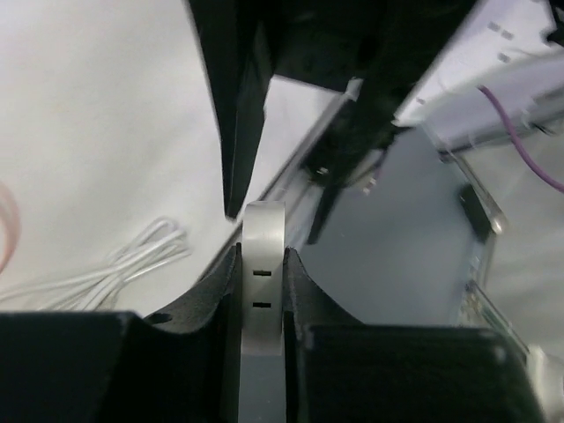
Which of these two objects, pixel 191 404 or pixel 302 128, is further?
pixel 302 128

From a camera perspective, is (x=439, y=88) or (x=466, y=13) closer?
(x=466, y=13)

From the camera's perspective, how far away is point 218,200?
46.9 cm

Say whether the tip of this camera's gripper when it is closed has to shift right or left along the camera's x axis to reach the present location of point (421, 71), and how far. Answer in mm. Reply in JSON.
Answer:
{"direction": "right", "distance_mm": 49}

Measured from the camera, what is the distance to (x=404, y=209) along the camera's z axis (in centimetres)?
70.7

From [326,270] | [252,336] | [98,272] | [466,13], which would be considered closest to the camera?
[466,13]

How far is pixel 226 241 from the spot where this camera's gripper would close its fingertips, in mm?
322

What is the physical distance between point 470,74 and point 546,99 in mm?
384

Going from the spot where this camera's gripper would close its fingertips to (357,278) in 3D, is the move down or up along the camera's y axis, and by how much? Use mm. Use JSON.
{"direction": "down", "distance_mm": 92}

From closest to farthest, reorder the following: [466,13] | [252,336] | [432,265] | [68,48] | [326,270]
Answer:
[466,13], [252,336], [68,48], [326,270], [432,265]

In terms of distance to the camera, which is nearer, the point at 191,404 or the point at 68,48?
the point at 191,404

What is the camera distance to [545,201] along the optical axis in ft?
2.857

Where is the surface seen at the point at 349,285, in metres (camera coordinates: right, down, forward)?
(0.115, 0.121, 0.576)

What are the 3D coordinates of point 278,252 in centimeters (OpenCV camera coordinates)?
(-0.1, 1.5, 13.1)

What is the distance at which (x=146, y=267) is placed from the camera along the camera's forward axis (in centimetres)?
39.8

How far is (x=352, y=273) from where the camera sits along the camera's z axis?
0.586 metres

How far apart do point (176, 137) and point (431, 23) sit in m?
0.403

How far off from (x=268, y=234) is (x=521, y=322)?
1.366 meters

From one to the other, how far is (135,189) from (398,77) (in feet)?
1.202

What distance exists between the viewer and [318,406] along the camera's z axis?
0.031 meters

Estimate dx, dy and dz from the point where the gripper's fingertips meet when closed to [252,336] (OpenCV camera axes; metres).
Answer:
(-0.005, 0.030, -0.015)

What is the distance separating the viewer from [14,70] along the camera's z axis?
361 mm

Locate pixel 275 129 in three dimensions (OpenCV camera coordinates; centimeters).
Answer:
(-0.8, -13.3, 55.0)

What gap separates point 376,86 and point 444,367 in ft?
0.334

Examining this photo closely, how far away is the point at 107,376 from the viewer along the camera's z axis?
0.107ft

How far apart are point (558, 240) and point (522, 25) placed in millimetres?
795

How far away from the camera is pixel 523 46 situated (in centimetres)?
35.9
